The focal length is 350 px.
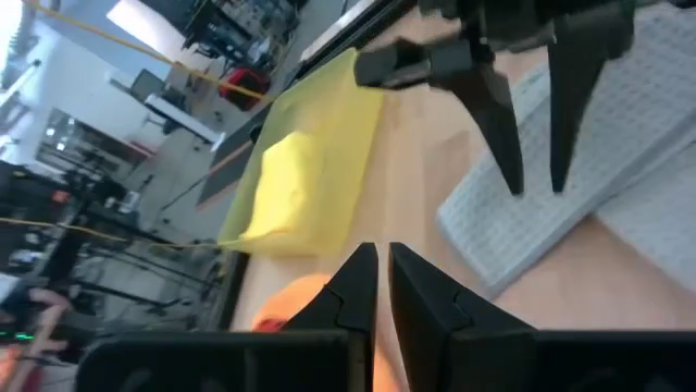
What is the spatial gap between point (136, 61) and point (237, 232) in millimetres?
4535

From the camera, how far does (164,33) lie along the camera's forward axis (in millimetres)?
3868

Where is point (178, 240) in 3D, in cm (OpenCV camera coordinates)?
(-164.9, 39.3, 335.9)

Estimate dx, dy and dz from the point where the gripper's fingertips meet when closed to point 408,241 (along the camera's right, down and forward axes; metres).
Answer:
(0.041, 0.018, 0.204)

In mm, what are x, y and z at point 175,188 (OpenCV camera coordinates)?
(-2086, -120, 4170)

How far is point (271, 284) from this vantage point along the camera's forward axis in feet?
1.458

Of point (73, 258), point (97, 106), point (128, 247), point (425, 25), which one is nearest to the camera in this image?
point (425, 25)

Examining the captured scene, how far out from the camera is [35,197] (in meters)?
2.260

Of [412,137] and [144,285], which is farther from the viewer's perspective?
[144,285]

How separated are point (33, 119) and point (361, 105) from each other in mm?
4496

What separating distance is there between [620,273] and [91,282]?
3.299 metres

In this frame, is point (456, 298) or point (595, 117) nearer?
point (456, 298)

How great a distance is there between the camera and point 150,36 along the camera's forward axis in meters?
3.922

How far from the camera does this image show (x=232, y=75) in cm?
361.1

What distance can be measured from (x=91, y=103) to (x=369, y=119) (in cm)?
449.8

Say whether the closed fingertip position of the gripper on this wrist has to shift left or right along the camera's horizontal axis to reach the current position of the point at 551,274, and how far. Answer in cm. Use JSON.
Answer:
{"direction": "right", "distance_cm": 11.4}

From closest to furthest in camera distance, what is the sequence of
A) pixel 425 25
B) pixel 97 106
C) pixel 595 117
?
pixel 595 117 → pixel 425 25 → pixel 97 106

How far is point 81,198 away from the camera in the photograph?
95.79 inches

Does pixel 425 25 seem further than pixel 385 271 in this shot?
Yes

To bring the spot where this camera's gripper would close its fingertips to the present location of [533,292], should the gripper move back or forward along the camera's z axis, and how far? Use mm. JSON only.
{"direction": "forward", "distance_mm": 110}

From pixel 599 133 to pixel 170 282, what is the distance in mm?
3306

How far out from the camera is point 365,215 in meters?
0.374

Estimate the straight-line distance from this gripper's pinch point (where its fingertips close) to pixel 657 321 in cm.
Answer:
16.0

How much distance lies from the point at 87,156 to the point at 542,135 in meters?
4.588

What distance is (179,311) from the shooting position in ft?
8.973

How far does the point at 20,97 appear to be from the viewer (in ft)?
11.334

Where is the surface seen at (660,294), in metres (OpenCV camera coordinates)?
(0.157, 0.048, 0.176)
